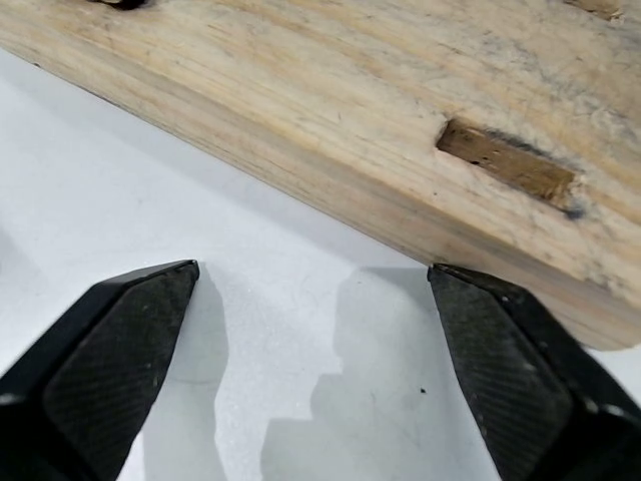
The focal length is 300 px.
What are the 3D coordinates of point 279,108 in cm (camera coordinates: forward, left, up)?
(8.2, 1.1, 4.0)

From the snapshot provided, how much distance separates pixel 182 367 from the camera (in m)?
0.092

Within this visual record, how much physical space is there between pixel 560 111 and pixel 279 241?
9.1 cm

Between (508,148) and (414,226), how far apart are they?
3.1cm

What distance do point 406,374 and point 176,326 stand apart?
68 millimetres

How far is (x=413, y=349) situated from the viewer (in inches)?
3.79

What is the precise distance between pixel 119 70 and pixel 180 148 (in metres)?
0.030

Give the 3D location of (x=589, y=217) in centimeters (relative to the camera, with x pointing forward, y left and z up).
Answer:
(7.2, -6.3, 0.9)

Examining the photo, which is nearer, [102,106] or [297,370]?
[297,370]

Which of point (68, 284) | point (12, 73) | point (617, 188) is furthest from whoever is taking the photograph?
point (12, 73)

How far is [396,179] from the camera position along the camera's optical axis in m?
0.074

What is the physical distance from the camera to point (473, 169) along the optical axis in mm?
76

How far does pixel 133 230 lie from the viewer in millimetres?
108

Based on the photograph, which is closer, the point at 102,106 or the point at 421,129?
the point at 421,129

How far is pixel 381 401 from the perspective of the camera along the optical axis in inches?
3.56

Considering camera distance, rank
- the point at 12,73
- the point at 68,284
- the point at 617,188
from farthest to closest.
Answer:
the point at 12,73 > the point at 68,284 > the point at 617,188

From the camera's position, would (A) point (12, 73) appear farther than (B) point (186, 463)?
Yes

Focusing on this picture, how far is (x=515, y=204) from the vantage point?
7.2 centimetres

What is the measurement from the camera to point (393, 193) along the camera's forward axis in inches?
2.97

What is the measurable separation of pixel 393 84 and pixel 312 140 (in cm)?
3.0

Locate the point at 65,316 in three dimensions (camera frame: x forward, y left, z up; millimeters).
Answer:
(60, 51, -12)

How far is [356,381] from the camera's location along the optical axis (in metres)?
0.092
